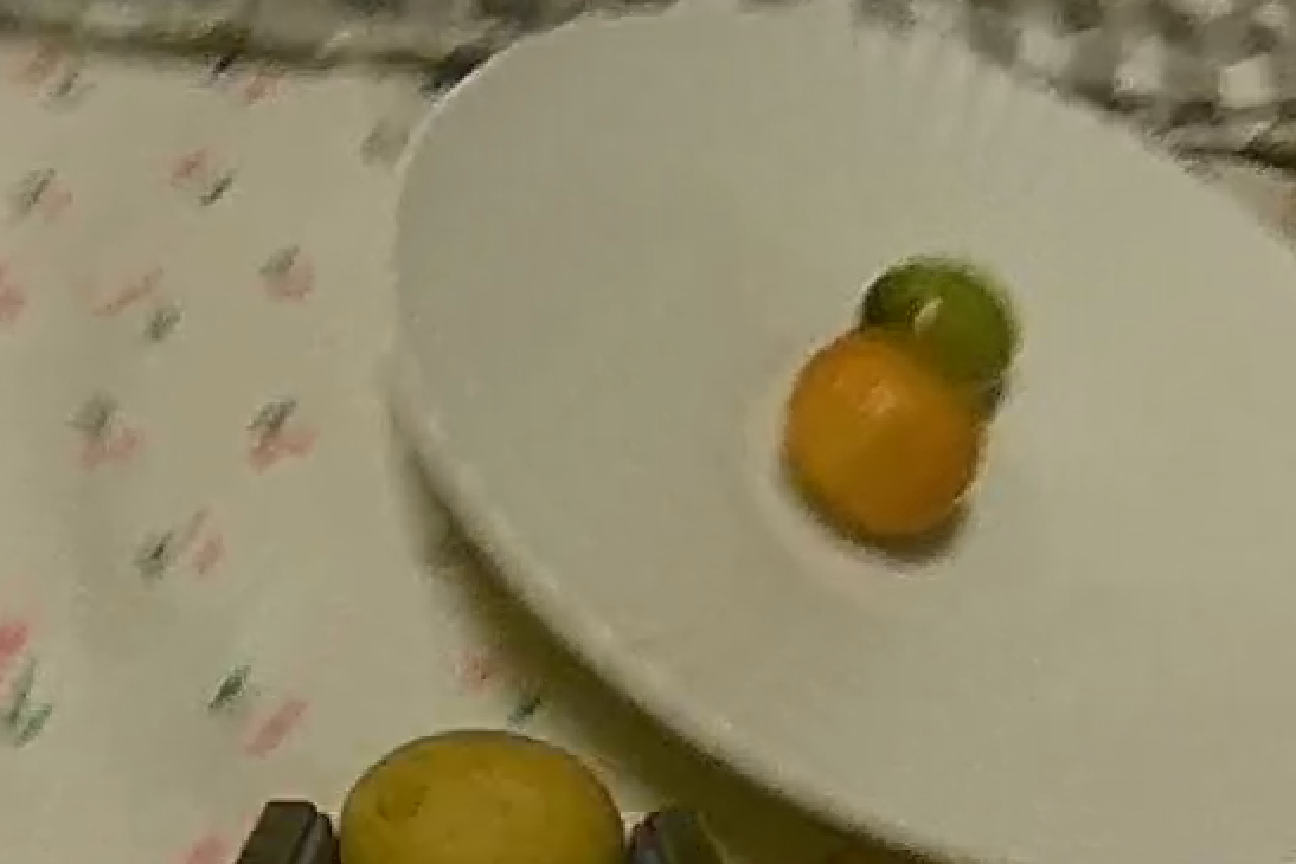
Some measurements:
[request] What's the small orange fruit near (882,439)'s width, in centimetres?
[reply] I'd say 3.7 centimetres.
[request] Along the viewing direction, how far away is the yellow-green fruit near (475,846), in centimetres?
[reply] It's 15.5 centimetres away.
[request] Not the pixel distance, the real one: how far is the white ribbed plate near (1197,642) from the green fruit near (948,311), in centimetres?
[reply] Roughly 7.8 centimetres.
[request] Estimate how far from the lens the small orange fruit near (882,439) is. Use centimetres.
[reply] Its depth is about 29.7 centimetres.
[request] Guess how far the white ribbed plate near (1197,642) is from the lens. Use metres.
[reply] 0.300 metres, roughly.
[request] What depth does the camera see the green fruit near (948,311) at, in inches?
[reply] Roughly 12.8 inches.
